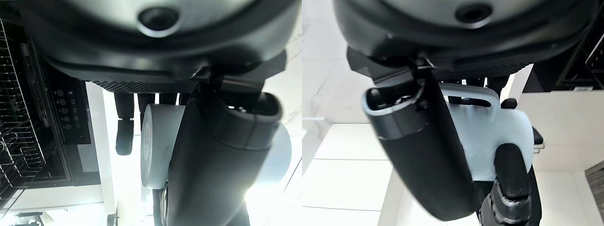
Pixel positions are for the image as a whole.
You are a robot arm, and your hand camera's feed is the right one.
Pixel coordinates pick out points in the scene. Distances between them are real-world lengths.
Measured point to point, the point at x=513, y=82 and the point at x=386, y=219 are 117.3 cm apart.
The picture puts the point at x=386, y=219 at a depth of 102.2 cm.
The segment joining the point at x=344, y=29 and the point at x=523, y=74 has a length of 46.4 cm.
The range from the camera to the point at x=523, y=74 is 44.0 cm.
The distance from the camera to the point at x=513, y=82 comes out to 46.5 cm.
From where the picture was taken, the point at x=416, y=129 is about 7.0 cm away.
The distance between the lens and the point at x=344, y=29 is 5.0 cm.
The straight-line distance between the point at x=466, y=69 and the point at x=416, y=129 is 3.5 cm.
